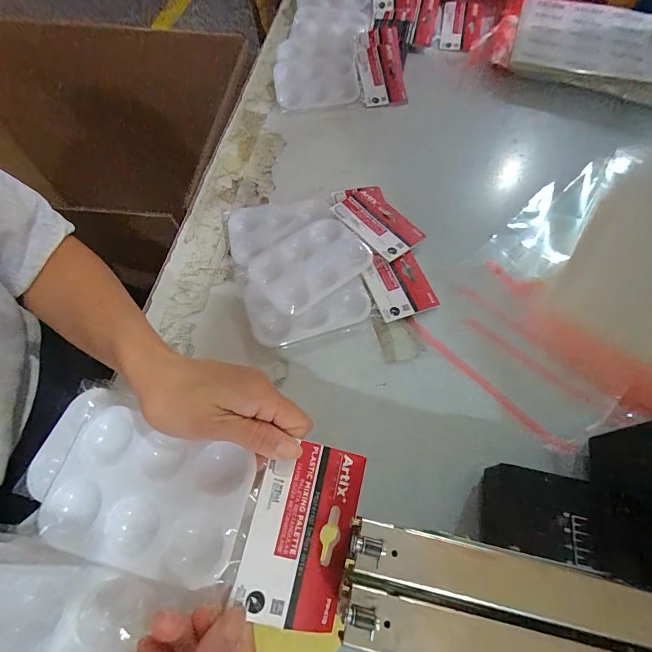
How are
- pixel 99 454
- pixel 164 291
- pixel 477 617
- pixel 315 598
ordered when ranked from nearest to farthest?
pixel 477 617
pixel 315 598
pixel 99 454
pixel 164 291

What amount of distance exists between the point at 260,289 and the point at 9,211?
0.662ft

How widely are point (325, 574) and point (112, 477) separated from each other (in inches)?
5.76

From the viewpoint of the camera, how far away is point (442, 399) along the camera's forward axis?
34.7 centimetres

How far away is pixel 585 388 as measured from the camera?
0.347 meters

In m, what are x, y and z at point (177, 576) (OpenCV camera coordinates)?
(-0.084, 0.142, 0.205)

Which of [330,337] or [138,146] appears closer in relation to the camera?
[330,337]

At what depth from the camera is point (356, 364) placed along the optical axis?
1.193 feet

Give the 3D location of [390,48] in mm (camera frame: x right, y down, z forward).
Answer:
(98, -421, 547)

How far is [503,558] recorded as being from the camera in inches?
7.66

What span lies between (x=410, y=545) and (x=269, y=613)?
3.51 inches

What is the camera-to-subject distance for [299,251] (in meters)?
0.399

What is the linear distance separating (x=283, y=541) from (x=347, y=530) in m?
0.040

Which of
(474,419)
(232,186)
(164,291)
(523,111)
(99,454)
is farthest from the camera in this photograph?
(523,111)

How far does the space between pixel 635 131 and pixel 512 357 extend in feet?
1.441

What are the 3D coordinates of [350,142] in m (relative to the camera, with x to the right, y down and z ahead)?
(0.035, -0.261, 0.512)

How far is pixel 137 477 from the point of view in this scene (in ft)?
0.753

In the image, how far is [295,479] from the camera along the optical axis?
0.760 feet

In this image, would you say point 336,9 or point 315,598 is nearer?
point 315,598

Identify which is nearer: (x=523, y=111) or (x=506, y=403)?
(x=506, y=403)

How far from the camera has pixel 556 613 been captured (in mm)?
186

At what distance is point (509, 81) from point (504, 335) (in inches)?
17.10

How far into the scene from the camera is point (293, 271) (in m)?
0.382
